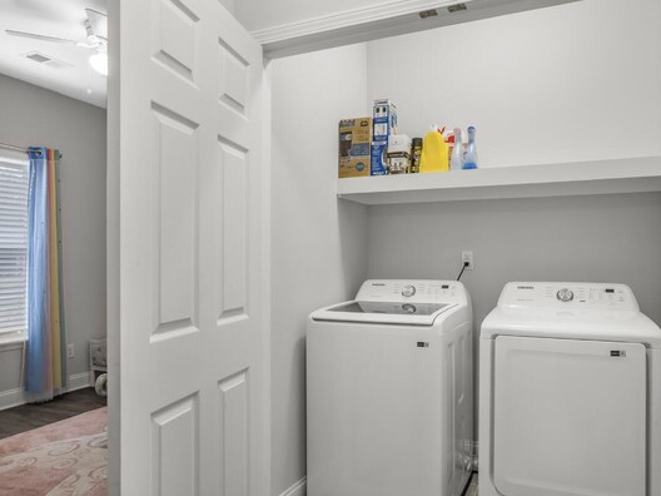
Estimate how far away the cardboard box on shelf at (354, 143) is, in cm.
247.7
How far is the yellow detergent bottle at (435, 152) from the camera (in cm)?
242.0
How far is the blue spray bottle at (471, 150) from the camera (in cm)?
234.8
